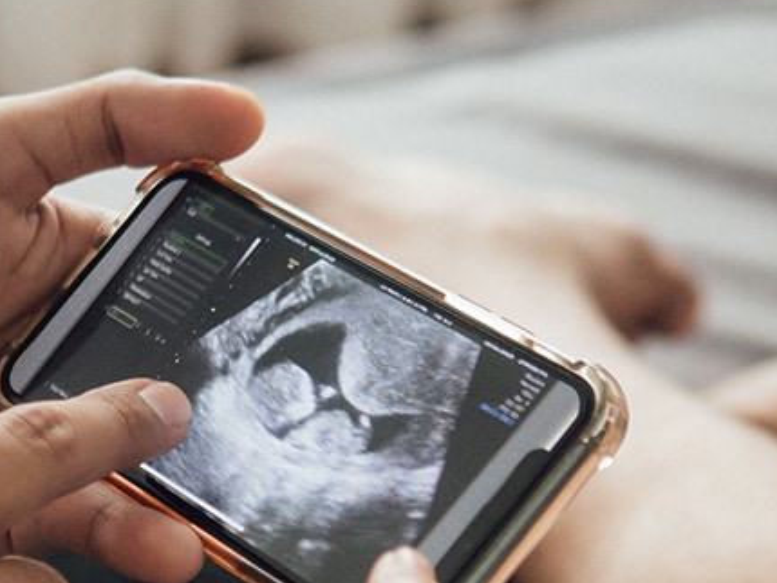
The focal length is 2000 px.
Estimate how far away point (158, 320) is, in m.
0.551
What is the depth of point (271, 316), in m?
0.543
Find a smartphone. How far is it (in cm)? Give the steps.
Pixel: (320, 397)
Edge pixels: (69, 280), (559, 506)
Apparent size = sqrt((559 - 69)^2 + (506 - 280)^2) = 540 px
True size: about 14.2 cm
Distance from the camera = focal length * true size / apparent size = 2000 * 14.2 / 540 = 52.6 cm
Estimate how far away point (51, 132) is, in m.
0.542
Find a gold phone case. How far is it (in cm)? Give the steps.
Pixel: (501, 538)
Edge pixels: (64, 287), (566, 500)
Apparent size = sqrt((566 - 64)^2 + (500 - 287)^2) = 545 px
True size: about 13.7 cm
Distance from the camera = focal length * true size / apparent size = 2000 * 13.7 / 545 = 50.3 cm
